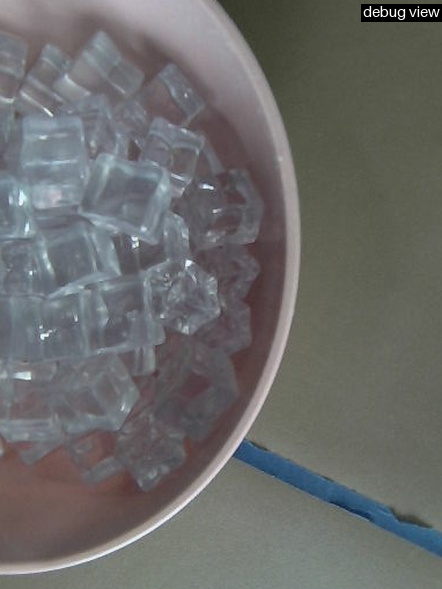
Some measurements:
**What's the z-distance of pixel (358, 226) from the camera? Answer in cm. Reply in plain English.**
The distance from the camera to pixel (358, 226) is 23.3 cm.

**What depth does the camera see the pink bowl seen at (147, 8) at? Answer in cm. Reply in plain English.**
The depth of the pink bowl seen at (147, 8) is 17.8 cm.

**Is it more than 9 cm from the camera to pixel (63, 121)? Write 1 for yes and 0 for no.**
1

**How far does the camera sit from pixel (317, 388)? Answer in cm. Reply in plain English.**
Pixel (317, 388) sits 23.9 cm from the camera.

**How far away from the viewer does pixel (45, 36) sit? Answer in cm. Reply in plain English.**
The camera is separated from pixel (45, 36) by 21.2 cm.

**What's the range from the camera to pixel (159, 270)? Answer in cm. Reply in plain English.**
Pixel (159, 270) has a depth from the camera of 18.6 cm.

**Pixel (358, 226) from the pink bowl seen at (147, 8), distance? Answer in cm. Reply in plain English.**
The estimated distance from the pink bowl seen at (147, 8) to pixel (358, 226) is 11.9 cm.

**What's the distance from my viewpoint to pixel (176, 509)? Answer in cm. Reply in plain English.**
The estimated depth of pixel (176, 509) from the camera is 15.0 cm.

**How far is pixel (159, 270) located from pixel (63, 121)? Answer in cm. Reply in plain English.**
From pixel (159, 270) to pixel (63, 121) it is 6.1 cm.

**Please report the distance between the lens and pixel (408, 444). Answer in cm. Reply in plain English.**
The z-distance from the camera to pixel (408, 444) is 23.3 cm.

